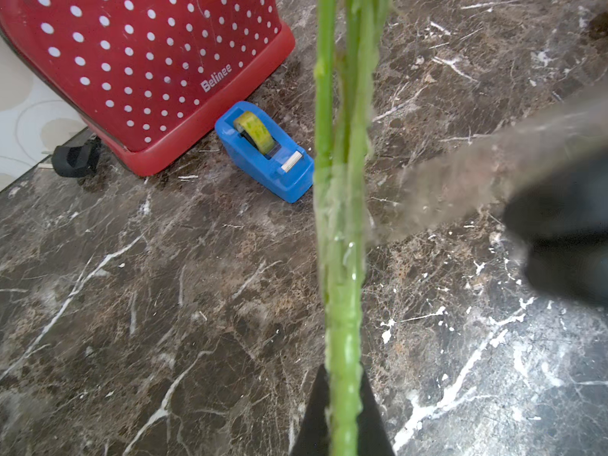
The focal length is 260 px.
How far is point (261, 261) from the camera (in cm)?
27.9
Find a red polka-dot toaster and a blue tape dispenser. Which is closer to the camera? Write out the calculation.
Red polka-dot toaster: at (152, 66), depth ≈ 25.5 cm
Blue tape dispenser: at (265, 152), depth ≈ 28.4 cm
Depths: 25.5 < 28.4
Closer: red polka-dot toaster
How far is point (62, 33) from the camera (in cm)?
20.3
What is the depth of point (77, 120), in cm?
39.0
